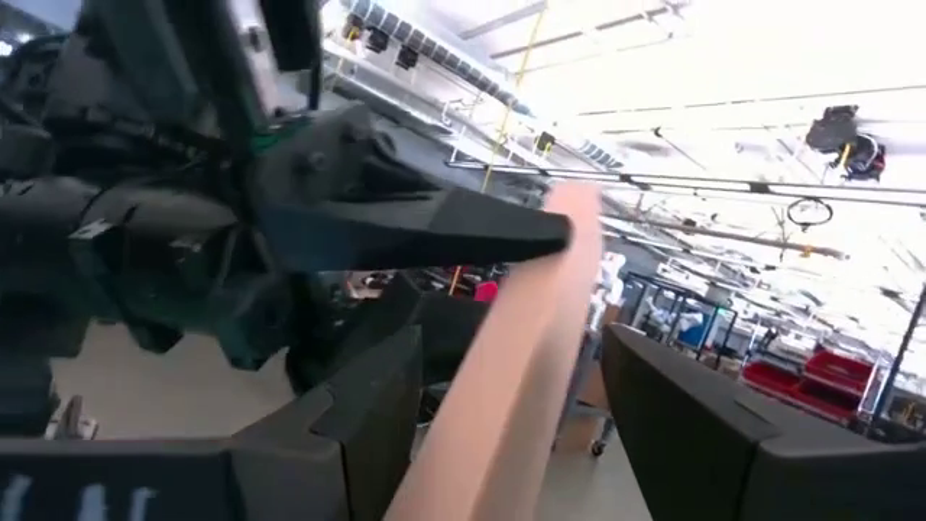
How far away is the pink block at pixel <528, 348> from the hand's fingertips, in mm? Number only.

13

